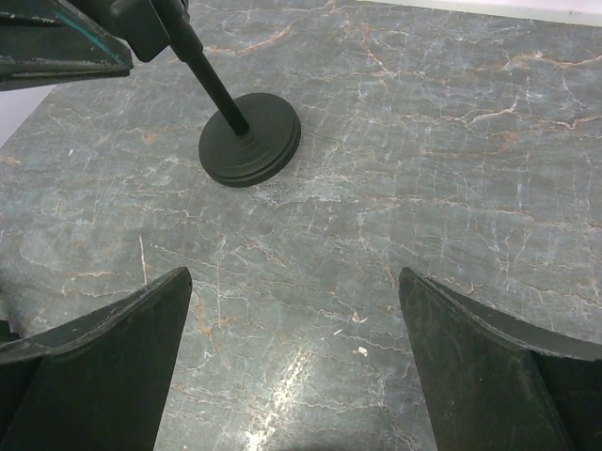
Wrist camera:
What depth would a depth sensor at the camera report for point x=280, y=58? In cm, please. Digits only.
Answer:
43.5
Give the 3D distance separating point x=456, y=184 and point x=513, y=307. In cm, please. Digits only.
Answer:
10.5
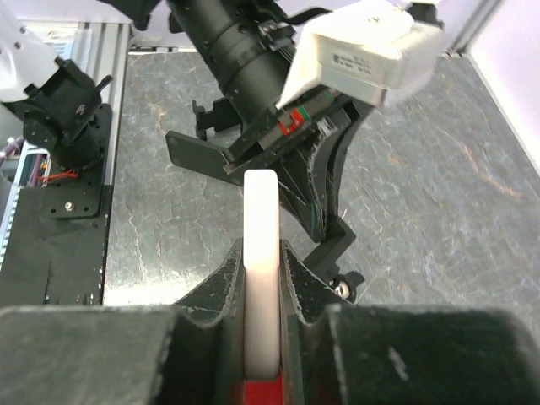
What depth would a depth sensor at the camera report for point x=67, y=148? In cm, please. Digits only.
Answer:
41.0
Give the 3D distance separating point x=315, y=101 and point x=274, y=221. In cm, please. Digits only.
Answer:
9.2
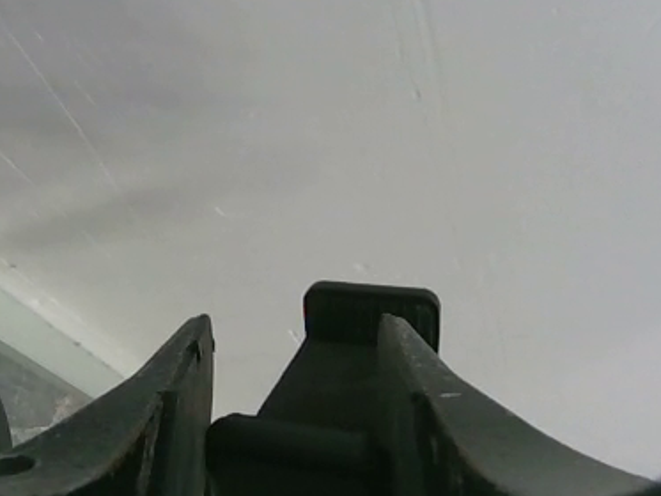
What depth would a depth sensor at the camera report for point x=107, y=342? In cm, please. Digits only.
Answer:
35.2
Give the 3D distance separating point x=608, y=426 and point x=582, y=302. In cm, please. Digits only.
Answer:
17.1
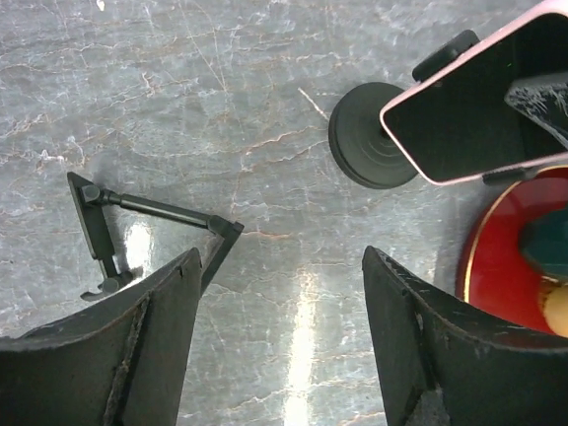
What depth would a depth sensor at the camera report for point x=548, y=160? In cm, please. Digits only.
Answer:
20.9
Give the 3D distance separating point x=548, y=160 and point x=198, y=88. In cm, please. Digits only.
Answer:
29.4
